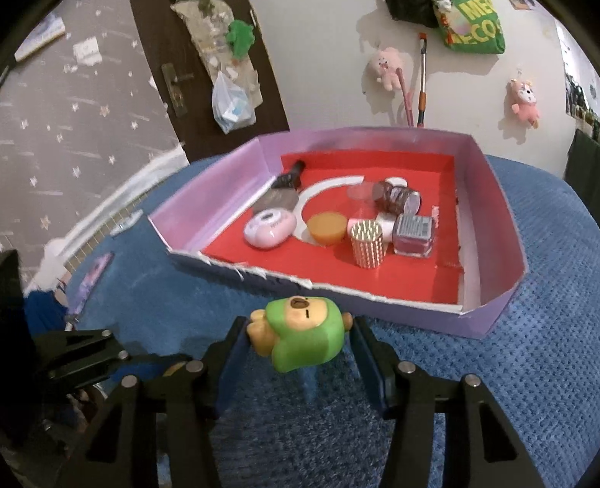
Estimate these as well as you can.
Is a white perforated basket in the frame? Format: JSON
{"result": false}
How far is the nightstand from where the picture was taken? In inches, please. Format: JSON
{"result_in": null}
